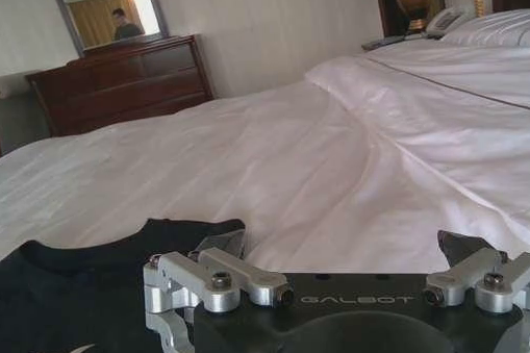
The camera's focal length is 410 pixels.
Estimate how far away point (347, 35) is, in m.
3.599
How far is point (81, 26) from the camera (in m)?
3.115
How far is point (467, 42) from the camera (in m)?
1.538
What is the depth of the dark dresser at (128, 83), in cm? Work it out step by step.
True span ≈ 112.9 cm
Edge pixels: (41, 102), (202, 67)
Span in pixels = √((202 - 41)² + (102 - 67)²) = 165 px
Distance = focal length × true span / span in pixels = 410 × 112.9 / 165 = 280.5 cm
